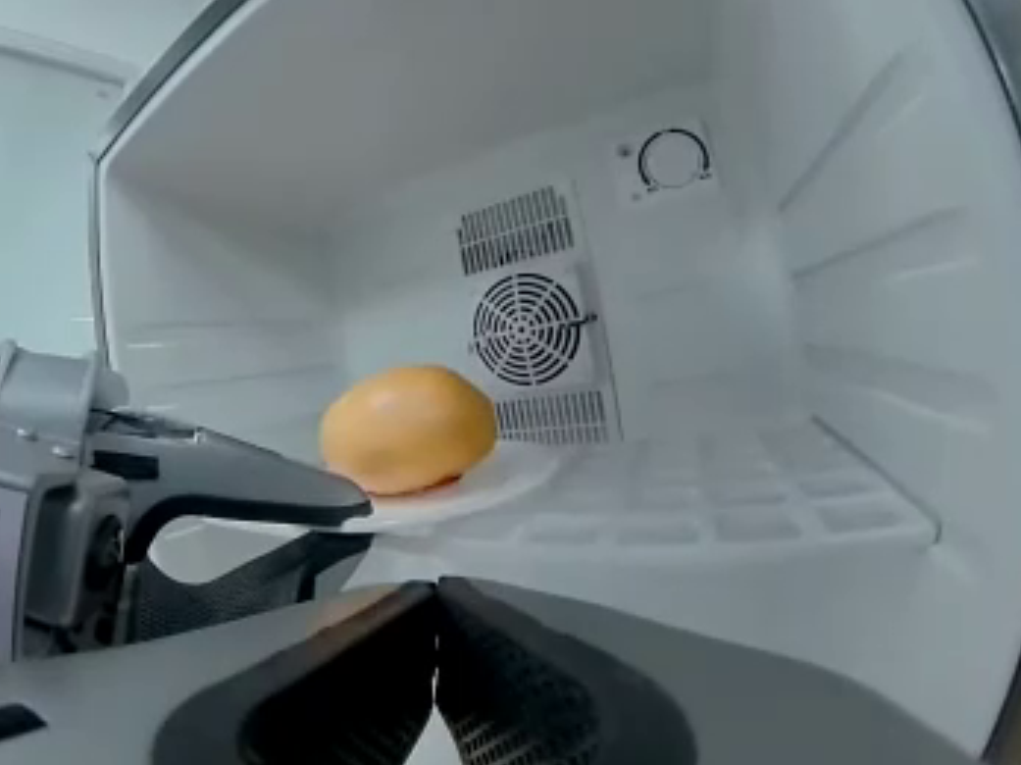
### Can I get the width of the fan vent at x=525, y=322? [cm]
around 8.1cm

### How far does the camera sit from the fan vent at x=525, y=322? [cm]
around 31.9cm

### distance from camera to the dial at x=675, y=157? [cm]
around 25.8cm

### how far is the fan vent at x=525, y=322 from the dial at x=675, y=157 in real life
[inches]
around 6.0in

